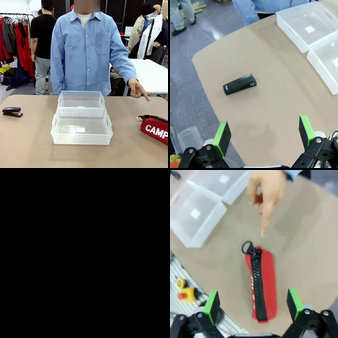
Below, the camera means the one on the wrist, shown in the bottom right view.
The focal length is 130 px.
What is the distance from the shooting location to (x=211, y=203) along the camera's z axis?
504 mm

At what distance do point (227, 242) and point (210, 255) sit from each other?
0.084 metres

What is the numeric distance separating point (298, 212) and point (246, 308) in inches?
14.91

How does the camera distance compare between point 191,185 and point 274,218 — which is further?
point 191,185

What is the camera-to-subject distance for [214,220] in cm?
45.2

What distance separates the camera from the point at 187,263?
19.59 inches

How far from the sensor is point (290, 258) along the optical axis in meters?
0.397

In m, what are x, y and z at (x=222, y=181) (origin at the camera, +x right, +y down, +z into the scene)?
(-0.141, -0.336, 0.510)

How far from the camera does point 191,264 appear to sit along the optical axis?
0.492m

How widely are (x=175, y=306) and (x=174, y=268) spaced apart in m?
0.248

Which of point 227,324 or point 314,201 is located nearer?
point 314,201

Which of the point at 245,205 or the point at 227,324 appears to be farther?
the point at 227,324

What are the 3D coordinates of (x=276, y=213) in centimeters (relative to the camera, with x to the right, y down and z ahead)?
(7.8, -14.3, 42.8)

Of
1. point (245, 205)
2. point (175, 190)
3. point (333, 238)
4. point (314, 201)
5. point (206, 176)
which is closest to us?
point (333, 238)

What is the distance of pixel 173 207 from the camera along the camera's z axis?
1.700ft

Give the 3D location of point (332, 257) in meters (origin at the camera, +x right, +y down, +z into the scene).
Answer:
(0.256, 0.010, 0.362)

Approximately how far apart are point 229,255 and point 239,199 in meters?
0.227

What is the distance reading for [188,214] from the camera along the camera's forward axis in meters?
0.534

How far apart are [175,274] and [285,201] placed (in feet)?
2.380

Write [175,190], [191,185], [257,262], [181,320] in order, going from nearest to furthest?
1. [181,320]
2. [257,262]
3. [191,185]
4. [175,190]

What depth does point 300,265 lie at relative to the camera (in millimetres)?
386

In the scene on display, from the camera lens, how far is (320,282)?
36.3 cm

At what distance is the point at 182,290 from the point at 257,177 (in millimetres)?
627
